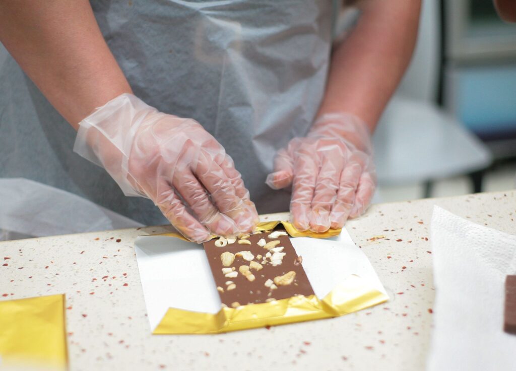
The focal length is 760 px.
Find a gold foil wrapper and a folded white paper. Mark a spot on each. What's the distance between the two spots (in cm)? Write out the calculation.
Gold foil wrapper: pixel (274, 309), depth ~ 61.8 cm
Folded white paper: pixel (198, 287), depth ~ 65.2 cm
Offset in the image plane ~ 6.6 cm
Depth offset = 65.2 - 61.8 = 3.4 cm
Straight-line distance = sqrt(offset in the image plane**2 + depth offset**2) = sqrt(6.6**2 + 3.4**2) = 7.4 cm
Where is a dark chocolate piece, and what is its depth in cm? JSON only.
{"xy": [260, 276], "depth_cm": 64.9}
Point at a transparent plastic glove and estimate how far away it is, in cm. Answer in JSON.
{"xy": [168, 167], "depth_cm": 71.5}
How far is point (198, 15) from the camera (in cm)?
77.9
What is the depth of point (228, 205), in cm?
72.9
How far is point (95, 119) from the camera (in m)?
0.736
